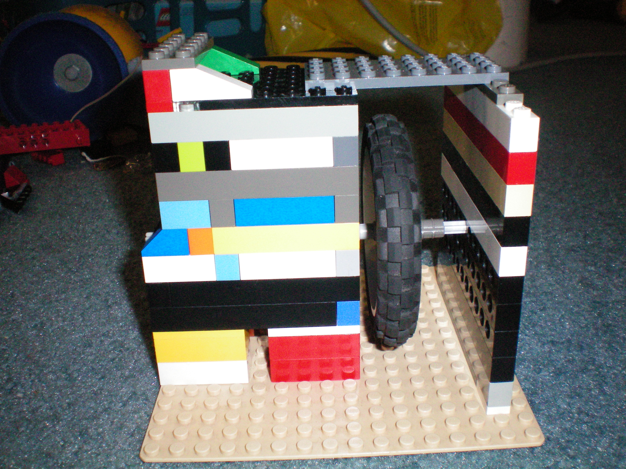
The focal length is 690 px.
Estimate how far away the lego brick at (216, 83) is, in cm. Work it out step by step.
Edge pixels: (171, 89), (251, 85)
True span ≈ 2.5 cm
Span in pixels = √((251 − 171)² + (89 − 85)²) = 80 px
Depth = focal length × true span ÷ span in pixels = 690 × 2.5 ÷ 80 = 21.6 cm
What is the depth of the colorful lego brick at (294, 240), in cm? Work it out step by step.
Edge pixels: (213, 240), (358, 235)
True span ≈ 4.9 cm
Span in pixels = √((358 − 213)² + (240 − 235)²) = 145 px
Depth = focal length × true span ÷ span in pixels = 690 × 4.9 ÷ 145 = 23.3 cm
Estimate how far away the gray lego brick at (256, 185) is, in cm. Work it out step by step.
Edge pixels: (156, 187), (358, 180)
True span ≈ 6.5 cm
Span in pixels = √((358 − 156)² + (187 − 180)²) = 202 px
Depth = focal length × true span ÷ span in pixels = 690 × 6.5 ÷ 202 = 22.2 cm
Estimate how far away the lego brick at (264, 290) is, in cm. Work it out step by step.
Edge pixels: (147, 295), (358, 289)
True span ≈ 7.3 cm
Span in pixels = √((358 − 147)² + (295 − 289)²) = 211 px
Depth = focal length × true span ÷ span in pixels = 690 × 7.3 ÷ 211 = 23.9 cm
